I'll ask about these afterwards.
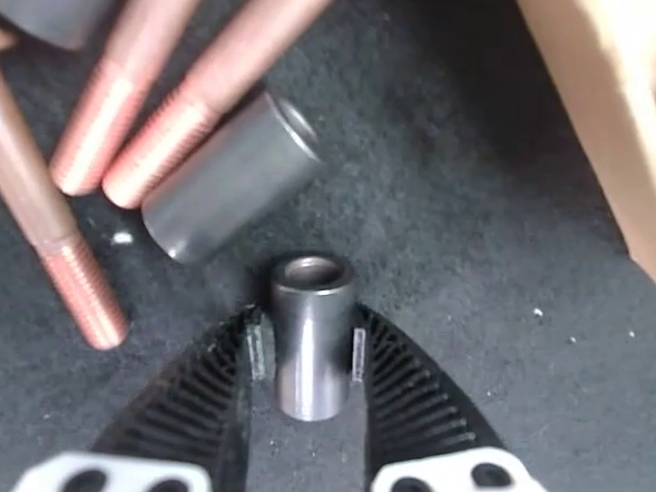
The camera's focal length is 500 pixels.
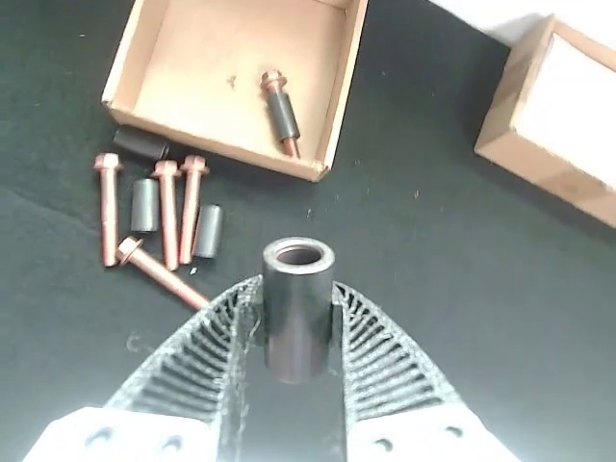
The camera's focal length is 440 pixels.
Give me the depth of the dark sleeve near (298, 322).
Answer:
Around 11.7 cm
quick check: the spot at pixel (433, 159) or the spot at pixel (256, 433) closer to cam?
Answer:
The spot at pixel (256, 433)
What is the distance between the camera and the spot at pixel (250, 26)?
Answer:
Around 36.9 cm
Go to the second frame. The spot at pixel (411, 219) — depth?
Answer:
Around 36.5 cm
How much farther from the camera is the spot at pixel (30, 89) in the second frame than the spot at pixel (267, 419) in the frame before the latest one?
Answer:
18.3 cm
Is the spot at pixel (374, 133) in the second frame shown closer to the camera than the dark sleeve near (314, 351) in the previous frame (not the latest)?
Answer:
No
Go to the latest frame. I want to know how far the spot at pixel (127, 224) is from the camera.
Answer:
Around 32.5 cm
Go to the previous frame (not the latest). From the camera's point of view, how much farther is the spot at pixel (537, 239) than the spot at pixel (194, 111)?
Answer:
Around 2.4 cm
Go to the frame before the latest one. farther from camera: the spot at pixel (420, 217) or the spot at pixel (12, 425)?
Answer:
The spot at pixel (12, 425)
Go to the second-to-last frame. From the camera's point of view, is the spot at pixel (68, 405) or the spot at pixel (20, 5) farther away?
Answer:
The spot at pixel (68, 405)
